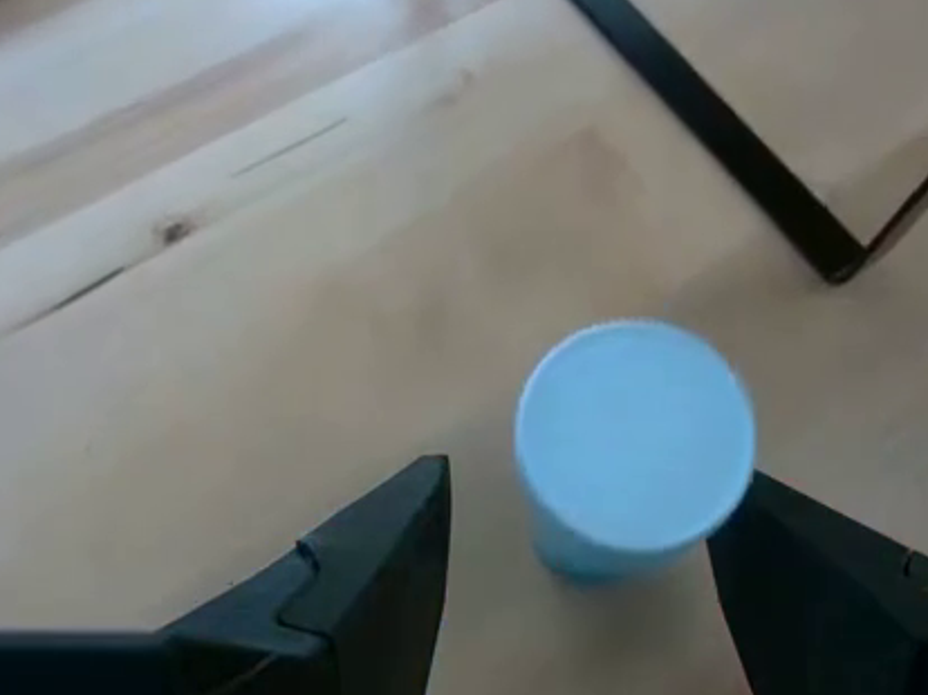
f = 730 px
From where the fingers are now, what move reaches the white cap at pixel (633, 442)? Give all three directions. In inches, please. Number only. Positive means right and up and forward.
[0, 1, -1]
